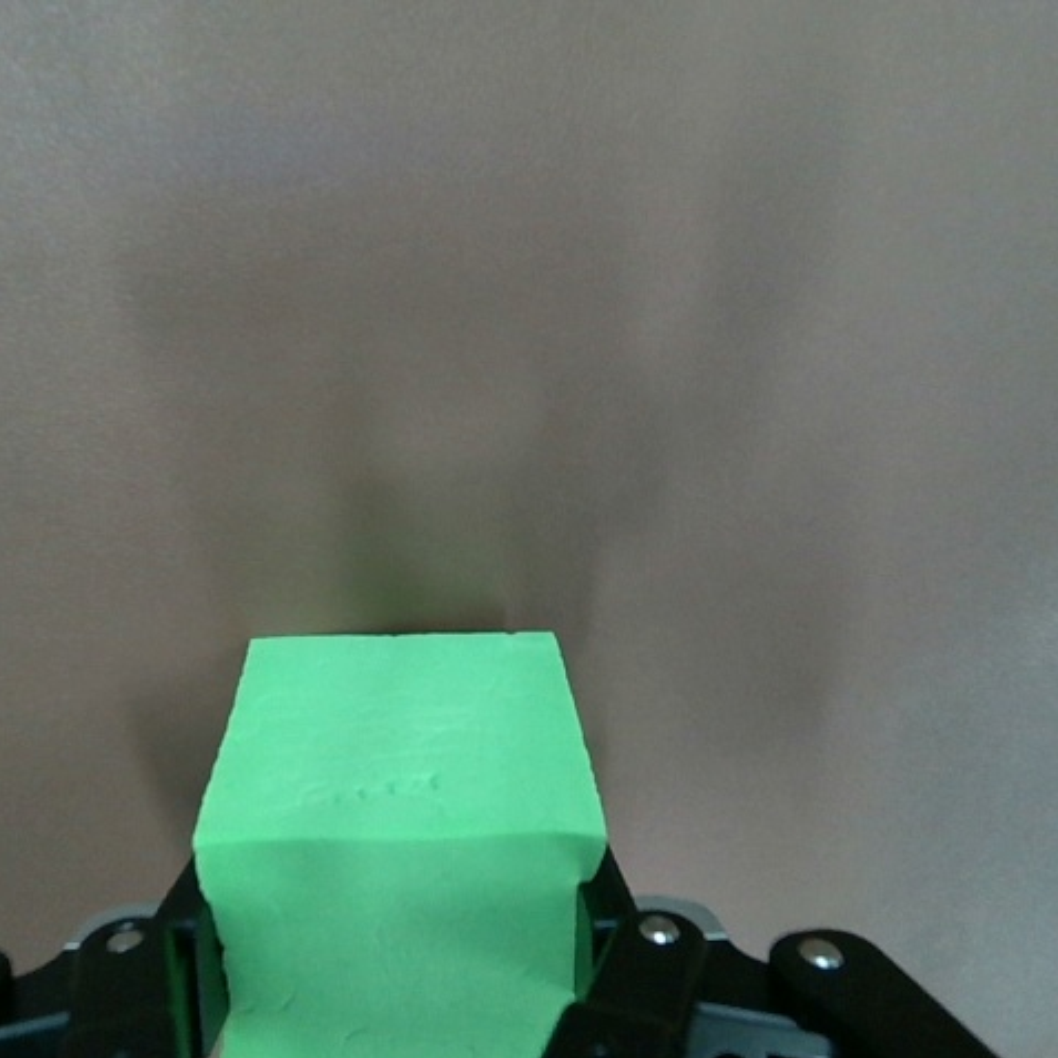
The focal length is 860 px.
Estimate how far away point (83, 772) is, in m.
0.176
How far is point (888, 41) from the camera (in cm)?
14.4
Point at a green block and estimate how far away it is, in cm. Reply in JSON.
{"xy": [398, 841], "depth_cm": 11.5}
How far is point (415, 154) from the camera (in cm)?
13.9
